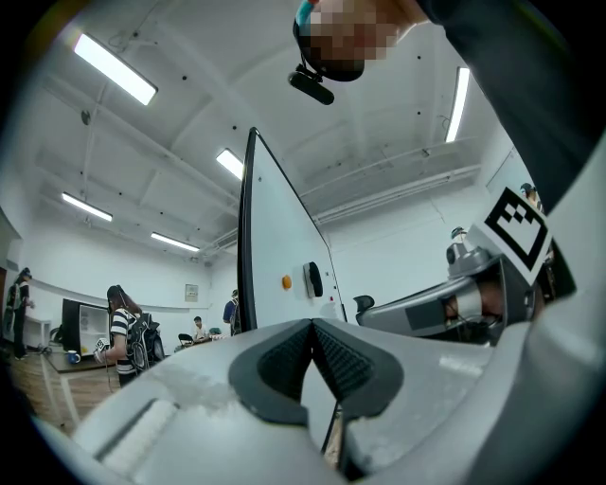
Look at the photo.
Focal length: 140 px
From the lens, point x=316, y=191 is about 3.10 m away.
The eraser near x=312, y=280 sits 0.42 m from the camera.
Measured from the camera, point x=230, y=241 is 3.70 m away.
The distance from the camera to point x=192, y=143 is 1.76 m.
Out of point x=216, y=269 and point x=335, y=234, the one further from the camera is point x=216, y=269.
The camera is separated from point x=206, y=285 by 4.65 m.
